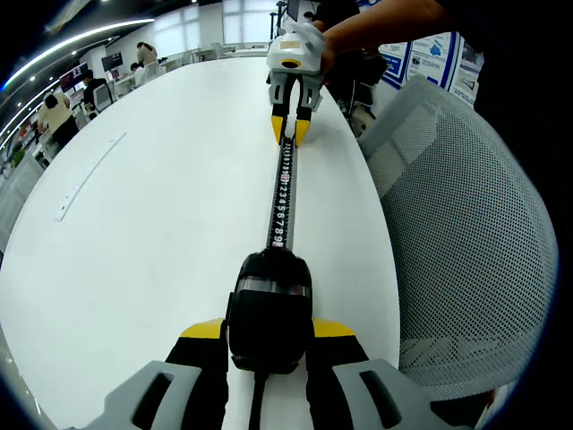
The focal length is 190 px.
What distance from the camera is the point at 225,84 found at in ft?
1.778

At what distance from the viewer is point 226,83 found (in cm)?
55.0

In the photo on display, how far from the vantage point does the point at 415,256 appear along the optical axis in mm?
195

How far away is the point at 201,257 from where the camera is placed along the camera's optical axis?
189 millimetres

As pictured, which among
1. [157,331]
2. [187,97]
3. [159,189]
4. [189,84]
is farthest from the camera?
[189,84]

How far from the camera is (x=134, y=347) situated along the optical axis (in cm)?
12.5

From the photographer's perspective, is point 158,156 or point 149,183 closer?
point 149,183

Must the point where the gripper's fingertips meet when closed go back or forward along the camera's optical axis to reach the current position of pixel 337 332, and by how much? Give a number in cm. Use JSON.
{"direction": "back", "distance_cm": 3.0}

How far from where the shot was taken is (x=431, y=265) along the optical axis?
0.168 metres

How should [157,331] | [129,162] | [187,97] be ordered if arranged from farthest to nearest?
[187,97]
[129,162]
[157,331]

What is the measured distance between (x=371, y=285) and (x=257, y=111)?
41.7 centimetres

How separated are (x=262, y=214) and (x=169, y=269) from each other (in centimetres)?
12.4

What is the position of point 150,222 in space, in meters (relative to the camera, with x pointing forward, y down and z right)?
(0.207, -0.006, -0.165)

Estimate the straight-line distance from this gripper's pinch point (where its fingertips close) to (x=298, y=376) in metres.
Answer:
0.078

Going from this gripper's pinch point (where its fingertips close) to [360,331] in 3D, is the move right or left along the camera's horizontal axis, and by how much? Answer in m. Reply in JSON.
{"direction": "right", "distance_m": 0.078}

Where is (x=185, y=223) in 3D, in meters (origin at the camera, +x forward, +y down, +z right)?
(0.210, -0.005, -0.111)

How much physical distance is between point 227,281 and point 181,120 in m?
0.407

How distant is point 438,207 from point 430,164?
67 millimetres

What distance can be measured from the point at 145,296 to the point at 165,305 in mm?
28

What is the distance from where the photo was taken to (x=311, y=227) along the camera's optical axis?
0.711 feet

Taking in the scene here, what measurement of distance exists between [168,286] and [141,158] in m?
0.275

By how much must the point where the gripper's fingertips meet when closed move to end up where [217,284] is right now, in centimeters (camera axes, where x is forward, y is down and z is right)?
(5.9, -0.3, -6.3)

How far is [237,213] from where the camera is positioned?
8.72 inches

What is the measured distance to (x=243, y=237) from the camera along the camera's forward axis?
20.5cm

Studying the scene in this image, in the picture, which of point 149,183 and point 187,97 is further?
point 187,97

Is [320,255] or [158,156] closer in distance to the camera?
[320,255]

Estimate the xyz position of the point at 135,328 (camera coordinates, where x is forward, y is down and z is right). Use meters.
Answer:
(0.137, 0.106, -0.149)
